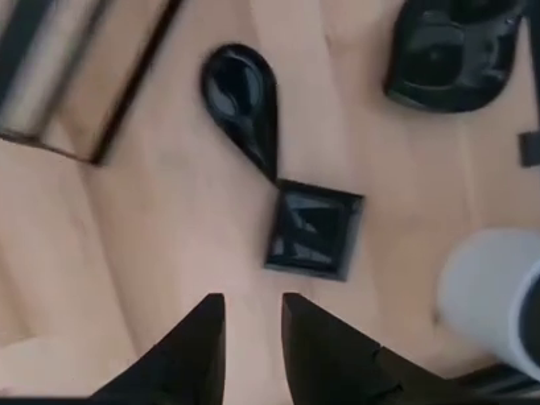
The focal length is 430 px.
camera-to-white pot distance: 10.9 in
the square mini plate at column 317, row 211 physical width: 2.4 in
